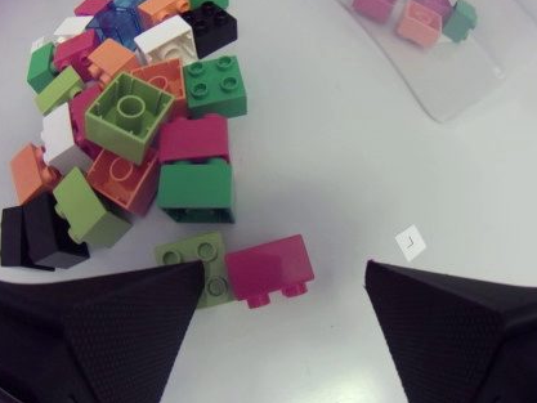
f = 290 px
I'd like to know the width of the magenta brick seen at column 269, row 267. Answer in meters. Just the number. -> 0.018
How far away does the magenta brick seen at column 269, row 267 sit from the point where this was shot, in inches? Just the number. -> 4.3
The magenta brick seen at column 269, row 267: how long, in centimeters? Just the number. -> 3.2
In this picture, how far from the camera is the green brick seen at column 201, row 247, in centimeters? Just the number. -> 12.3
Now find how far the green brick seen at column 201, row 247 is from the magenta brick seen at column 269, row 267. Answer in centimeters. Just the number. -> 3.4
